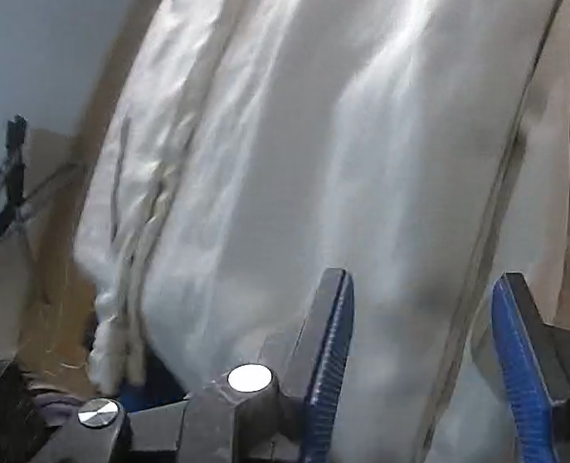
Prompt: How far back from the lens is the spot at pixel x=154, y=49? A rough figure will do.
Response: 47 centimeters

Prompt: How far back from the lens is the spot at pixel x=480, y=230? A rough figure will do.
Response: 13 centimeters

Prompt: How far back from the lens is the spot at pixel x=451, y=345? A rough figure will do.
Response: 13 centimeters

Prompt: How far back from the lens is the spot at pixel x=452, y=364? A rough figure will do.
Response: 13 centimeters

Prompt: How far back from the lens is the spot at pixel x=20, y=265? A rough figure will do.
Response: 221 centimeters

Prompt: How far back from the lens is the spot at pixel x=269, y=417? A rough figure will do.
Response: 8 centimeters

